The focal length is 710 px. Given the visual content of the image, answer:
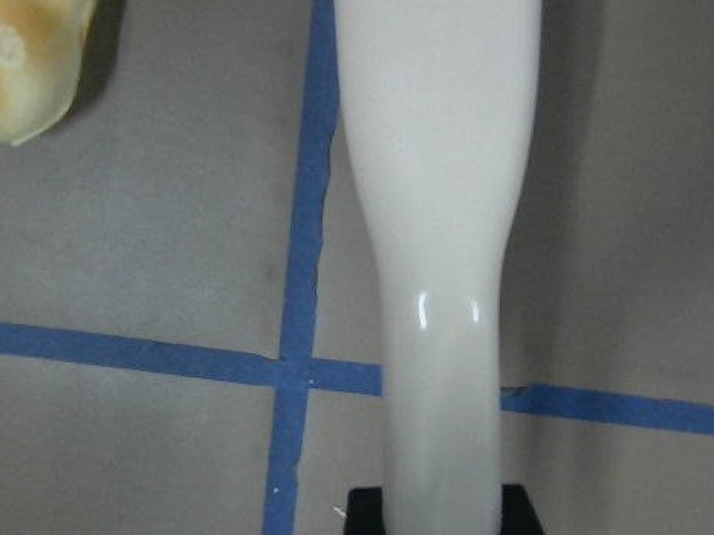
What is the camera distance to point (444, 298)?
13.0 cm

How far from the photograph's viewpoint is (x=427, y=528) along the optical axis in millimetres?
130

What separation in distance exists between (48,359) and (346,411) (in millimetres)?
90

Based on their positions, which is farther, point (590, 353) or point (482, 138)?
point (590, 353)

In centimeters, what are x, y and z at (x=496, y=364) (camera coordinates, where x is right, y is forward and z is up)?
(2.7, 13.4, -1.9)

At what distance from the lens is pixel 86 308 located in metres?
0.21

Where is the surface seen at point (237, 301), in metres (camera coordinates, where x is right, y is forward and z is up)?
(-0.034, 0.206, -0.010)

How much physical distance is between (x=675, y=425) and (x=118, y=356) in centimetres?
16.7

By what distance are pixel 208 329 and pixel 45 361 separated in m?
0.05

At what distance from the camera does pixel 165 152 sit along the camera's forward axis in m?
0.20

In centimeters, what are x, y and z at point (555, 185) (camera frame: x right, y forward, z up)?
(5.5, 19.4, 2.3)

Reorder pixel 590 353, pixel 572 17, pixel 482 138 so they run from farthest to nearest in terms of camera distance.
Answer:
pixel 590 353, pixel 572 17, pixel 482 138

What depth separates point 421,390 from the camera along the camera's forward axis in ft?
0.43

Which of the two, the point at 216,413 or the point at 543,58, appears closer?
the point at 543,58

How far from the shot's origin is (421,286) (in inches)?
5.13

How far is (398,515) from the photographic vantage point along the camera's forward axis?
0.432 feet

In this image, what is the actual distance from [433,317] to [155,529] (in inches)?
5.57

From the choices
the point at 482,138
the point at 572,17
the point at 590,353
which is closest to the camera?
the point at 482,138

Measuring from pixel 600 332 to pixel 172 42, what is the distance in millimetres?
144

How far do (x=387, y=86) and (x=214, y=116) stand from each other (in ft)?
0.26

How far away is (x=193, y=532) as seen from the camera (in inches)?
8.78

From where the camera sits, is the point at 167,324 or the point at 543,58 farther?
the point at 167,324

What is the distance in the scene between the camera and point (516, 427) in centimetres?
21.1
